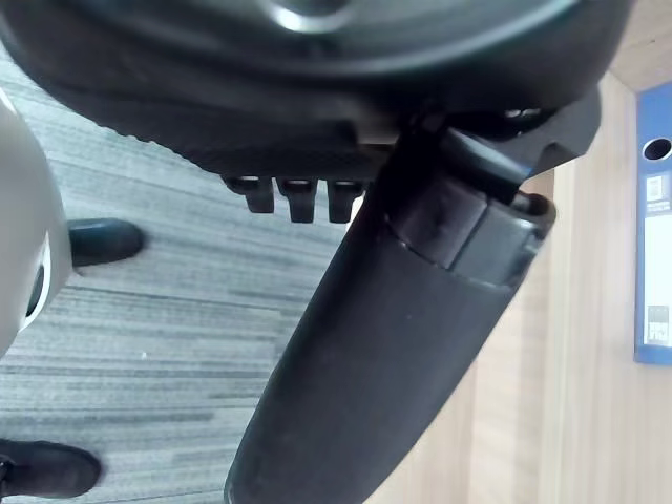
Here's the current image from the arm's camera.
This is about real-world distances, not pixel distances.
### distance the point at (87, 482) and the point at (105, 259)
The distance is about 34.1 cm.

### distance the point at (104, 196) and the point at (480, 83)
The distance is about 64.4 cm.

### distance the point at (179, 143) and the point at (463, 469)
The distance is about 86.2 cm.

